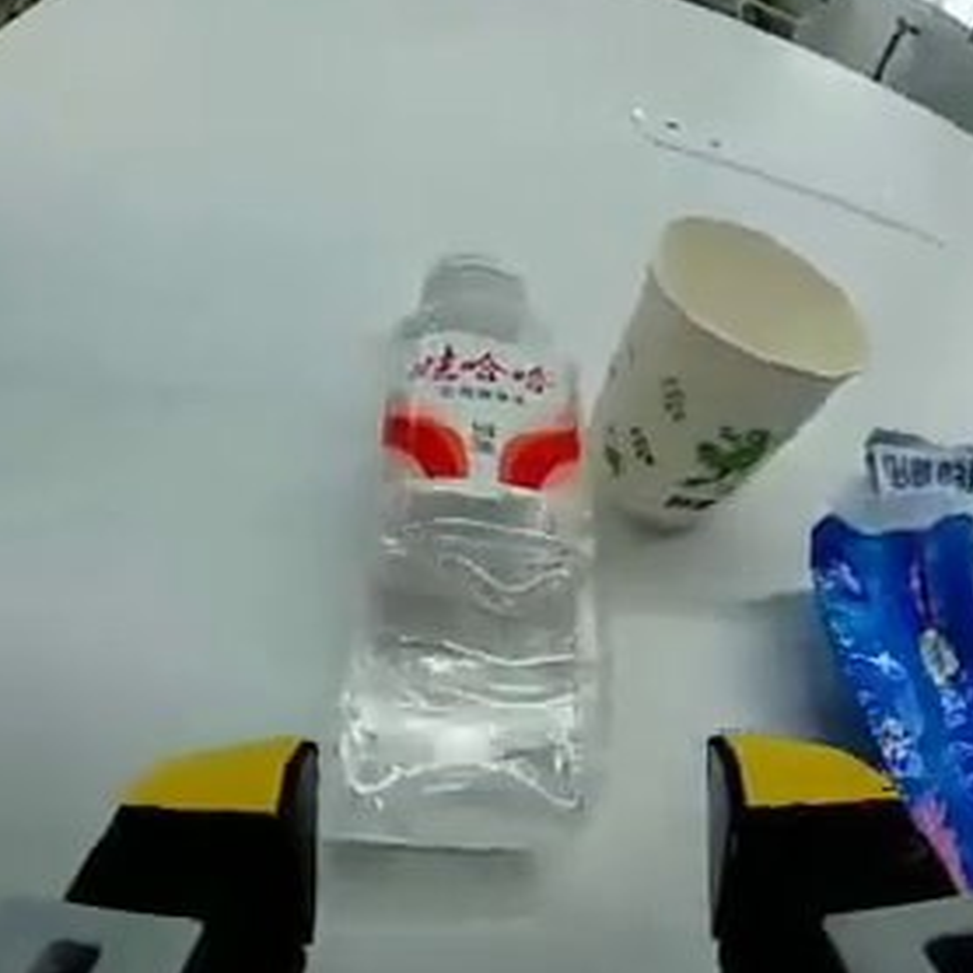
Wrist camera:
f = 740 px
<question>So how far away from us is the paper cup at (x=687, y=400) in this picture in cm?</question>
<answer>19.0</answer>
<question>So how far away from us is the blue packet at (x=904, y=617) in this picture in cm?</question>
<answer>20.6</answer>
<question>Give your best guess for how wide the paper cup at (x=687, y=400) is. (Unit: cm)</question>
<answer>5.5</answer>
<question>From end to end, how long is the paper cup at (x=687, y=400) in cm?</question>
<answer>9.5</answer>
